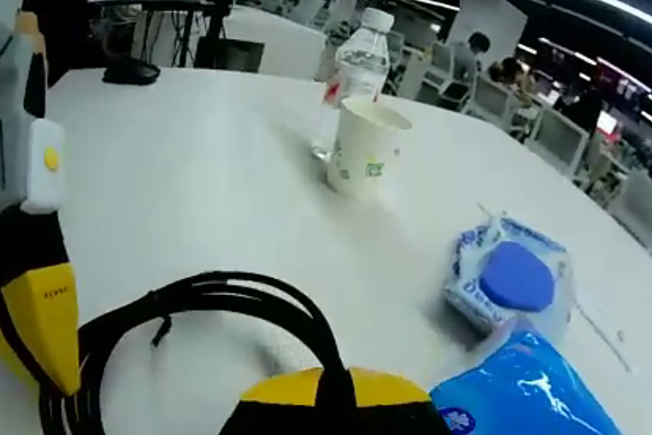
Would the blue-and-white plastic packet at (522, 404) need to be nudged right or left to be horizontally centred in the image? Return JSON. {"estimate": "left"}
I'm trying to figure out the layout here. Is the blue-and-white plastic packet at (522, 404) on the left or the right of the paper cup at (370, 130) in the photo? Return JSON. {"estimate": "right"}
vertically in the picture, does the paper cup at (370, 130) go down or up to reach the blue-and-white plastic packet at (522, 404)? Return JSON. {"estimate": "down"}
Is the paper cup at (370, 130) too wide relative to a 2.5 cm gripper opening? Return JSON. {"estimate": true}
versus the blue-and-white plastic packet at (522, 404), is the paper cup at (370, 130) farther or closer in camera depth? Return JSON. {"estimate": "farther"}
